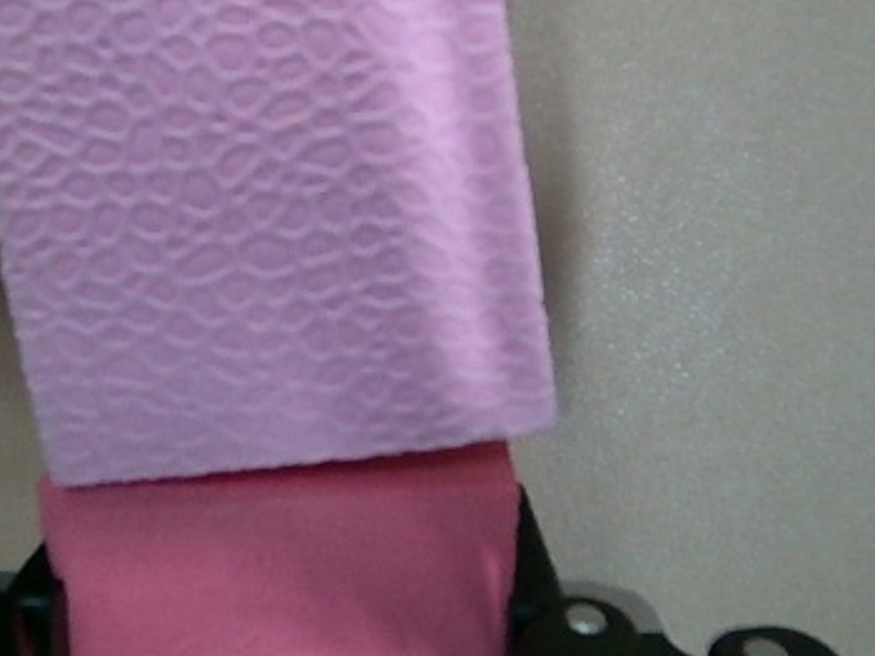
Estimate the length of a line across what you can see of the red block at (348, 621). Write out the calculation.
Physical size ≈ 5.8 cm
Edges: (70, 645), (507, 608)
Size in the image = √((507 − 70)² + (645 − 608)²) = 439 px
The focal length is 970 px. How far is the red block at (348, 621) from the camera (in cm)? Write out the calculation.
Depth = focal length × physical size / size in the image = 970 × 5.8 / 439 = 12.8 cm
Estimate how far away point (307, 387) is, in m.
0.11
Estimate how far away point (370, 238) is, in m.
0.10
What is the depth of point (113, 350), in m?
0.11
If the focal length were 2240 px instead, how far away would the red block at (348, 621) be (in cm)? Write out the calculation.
Depth = focal length × physical size / size in the image = 2240 × 5.8 / 439 = 29.6 cm
